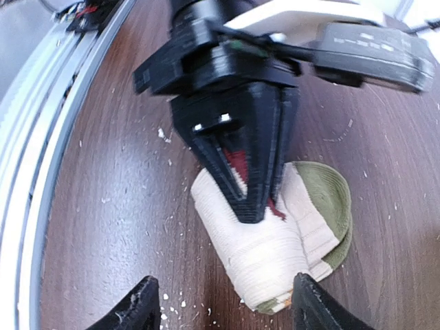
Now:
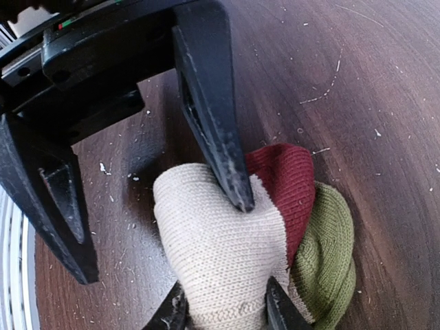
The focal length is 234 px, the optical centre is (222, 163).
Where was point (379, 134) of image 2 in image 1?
[366, 175]
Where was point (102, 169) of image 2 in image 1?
[160, 135]
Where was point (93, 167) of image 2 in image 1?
[150, 130]
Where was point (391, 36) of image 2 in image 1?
[388, 114]
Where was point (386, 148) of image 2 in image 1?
[368, 185]
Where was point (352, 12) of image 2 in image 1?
[367, 87]
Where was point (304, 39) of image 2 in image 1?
[333, 96]
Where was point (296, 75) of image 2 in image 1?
[324, 120]
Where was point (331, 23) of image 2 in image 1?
[352, 90]
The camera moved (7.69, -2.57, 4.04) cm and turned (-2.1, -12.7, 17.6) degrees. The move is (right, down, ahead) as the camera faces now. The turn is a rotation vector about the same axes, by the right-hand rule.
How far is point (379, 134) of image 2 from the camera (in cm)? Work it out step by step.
Match in image 1: (366, 175)
Lens distortion: too large to triangulate
Estimated depth ≈ 12.0 cm
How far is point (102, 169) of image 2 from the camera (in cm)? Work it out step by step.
Match in image 1: (160, 135)
Lens distortion: too large to triangulate
Estimated depth ≈ 16.4 cm
